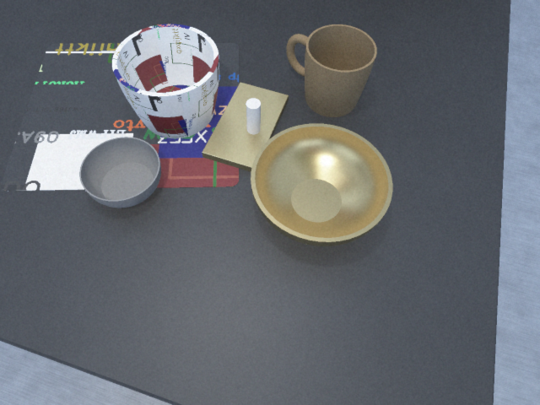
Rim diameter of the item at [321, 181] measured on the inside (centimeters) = 13.1
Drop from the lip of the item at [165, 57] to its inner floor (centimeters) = 7.5
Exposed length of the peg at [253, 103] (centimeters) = 4.2
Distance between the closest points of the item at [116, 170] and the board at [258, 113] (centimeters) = 4.8
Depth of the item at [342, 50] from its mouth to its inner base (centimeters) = 7.2
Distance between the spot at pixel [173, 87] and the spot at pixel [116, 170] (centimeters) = 13.5
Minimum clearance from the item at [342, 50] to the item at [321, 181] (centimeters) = 4.7
